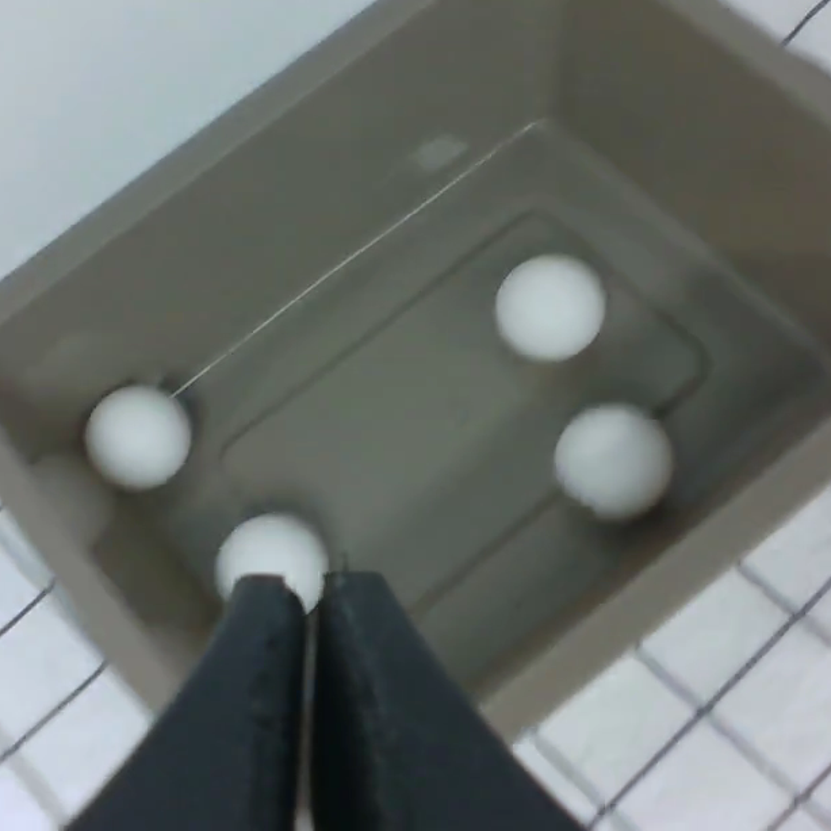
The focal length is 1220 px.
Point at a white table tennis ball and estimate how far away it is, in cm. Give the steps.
Position in the image: (554, 291)
Endpoints: (496, 307), (605, 307)
Apparent size = 605 - 496 = 109 px
Real size ~ 4.0 cm
Depth = focal length * real size / apparent size = 1220 * 4.0 / 109 = 44.8 cm
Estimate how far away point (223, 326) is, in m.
0.498
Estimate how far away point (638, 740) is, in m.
0.428
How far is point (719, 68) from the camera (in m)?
0.430
